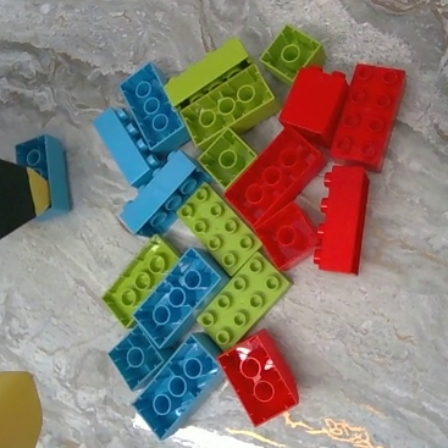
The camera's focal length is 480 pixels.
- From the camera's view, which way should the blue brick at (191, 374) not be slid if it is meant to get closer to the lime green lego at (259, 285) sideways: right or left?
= left
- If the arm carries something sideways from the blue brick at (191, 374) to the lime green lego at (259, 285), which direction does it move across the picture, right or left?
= right
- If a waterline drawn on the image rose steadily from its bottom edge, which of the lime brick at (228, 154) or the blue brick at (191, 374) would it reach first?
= the blue brick
